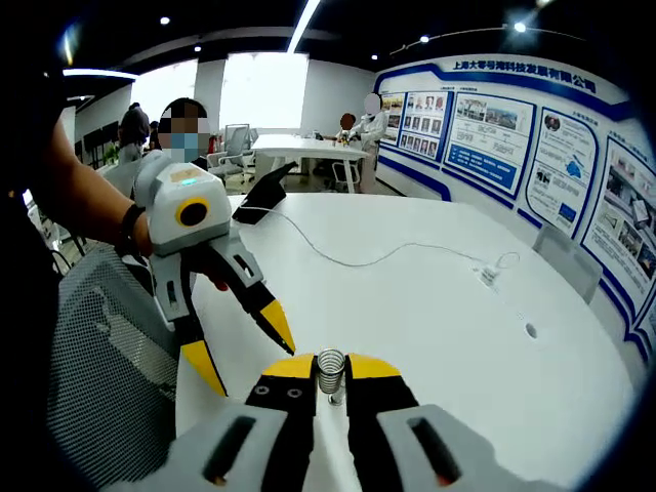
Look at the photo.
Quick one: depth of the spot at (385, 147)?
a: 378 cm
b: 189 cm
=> a
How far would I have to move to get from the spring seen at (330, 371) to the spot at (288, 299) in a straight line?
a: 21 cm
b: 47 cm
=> a
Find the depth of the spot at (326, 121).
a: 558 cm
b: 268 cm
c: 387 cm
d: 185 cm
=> c
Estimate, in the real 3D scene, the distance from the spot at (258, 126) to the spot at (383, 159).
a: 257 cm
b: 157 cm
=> a
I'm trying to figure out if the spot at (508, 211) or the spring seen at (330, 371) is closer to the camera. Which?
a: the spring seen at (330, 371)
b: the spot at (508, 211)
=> a
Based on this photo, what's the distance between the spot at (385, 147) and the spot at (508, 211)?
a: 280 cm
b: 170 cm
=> a
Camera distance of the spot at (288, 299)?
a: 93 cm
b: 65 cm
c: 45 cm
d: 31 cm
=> d
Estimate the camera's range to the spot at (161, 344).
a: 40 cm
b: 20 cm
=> b
